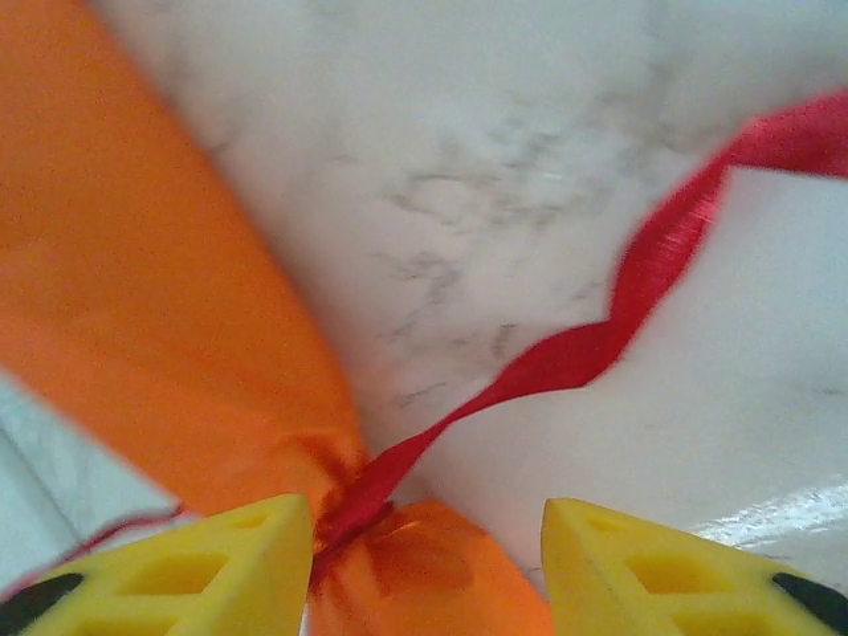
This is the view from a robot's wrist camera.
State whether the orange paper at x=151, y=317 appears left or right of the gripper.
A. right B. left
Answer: B.
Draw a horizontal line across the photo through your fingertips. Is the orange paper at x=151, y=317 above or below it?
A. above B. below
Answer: A.
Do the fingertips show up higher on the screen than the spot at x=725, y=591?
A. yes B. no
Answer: A.
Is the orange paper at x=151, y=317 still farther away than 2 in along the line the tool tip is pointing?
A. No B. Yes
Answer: B.
